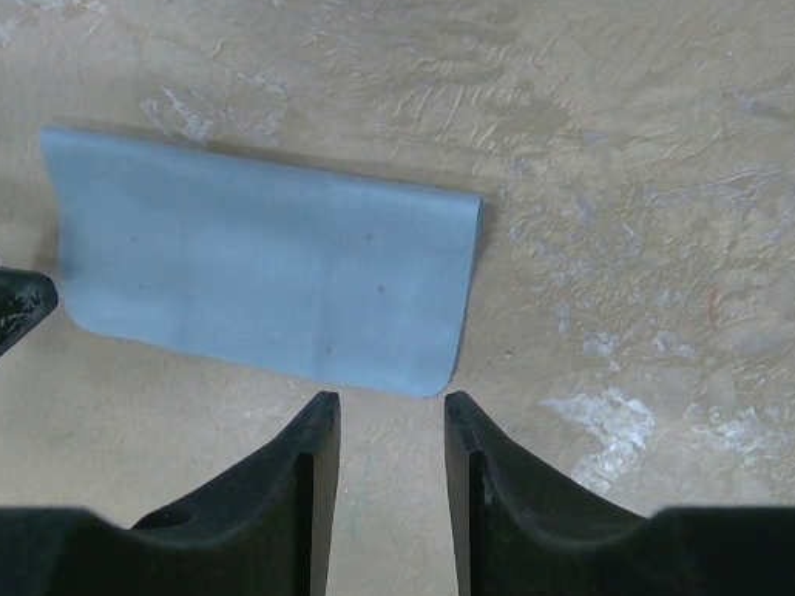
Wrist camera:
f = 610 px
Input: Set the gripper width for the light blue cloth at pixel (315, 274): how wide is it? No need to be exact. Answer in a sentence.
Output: Side to side, the width of the light blue cloth at pixel (315, 274) is about 7 cm.
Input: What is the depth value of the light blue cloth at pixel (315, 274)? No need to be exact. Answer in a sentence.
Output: The range from the camera to the light blue cloth at pixel (315, 274) is 19 cm.
